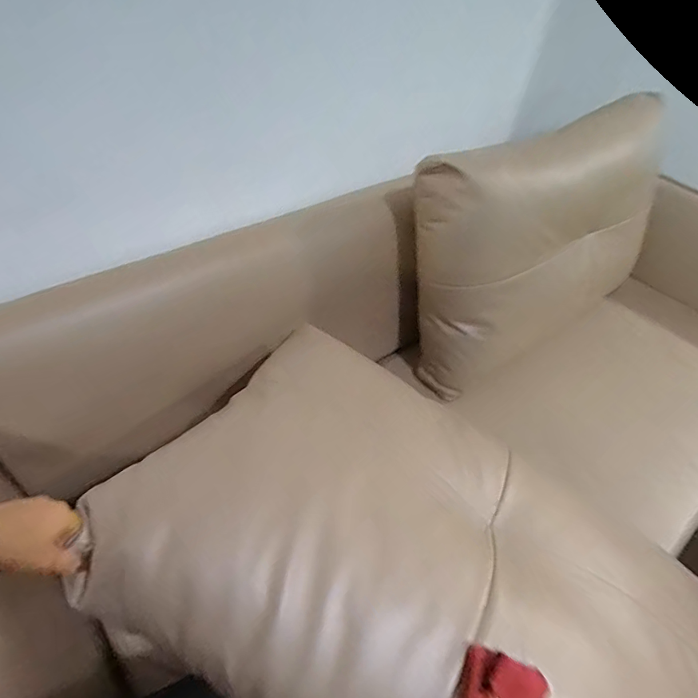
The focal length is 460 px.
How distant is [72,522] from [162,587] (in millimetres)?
106

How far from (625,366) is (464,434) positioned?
0.620 m

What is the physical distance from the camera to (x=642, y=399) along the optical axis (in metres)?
1.013

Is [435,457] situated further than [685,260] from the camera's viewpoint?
No

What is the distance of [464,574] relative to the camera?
483 millimetres

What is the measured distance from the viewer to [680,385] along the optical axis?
1.064 metres

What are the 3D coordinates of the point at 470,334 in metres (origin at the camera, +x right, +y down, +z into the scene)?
(0.267, -0.031, 1.010)

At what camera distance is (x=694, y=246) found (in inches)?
48.69

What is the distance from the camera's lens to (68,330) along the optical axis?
0.703 m

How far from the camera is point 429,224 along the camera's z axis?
88.3cm

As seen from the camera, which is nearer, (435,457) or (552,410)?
(435,457)

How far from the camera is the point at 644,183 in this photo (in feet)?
3.561

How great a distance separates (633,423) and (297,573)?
2.775ft

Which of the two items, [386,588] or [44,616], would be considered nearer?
[386,588]

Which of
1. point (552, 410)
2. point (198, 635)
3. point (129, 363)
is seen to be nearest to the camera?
point (198, 635)

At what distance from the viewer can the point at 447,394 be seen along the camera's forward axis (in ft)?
3.465

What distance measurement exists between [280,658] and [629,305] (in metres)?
1.279

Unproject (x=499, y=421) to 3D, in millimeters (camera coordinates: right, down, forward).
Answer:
(332, 160, 1013)

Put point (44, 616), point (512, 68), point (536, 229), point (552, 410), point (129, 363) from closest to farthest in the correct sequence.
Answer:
point (44, 616), point (129, 363), point (536, 229), point (552, 410), point (512, 68)

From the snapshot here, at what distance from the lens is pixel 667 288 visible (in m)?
1.297

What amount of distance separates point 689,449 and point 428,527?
0.714m

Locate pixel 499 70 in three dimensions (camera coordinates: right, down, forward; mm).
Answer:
(371, -685, 1126)

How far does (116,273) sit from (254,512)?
463 millimetres
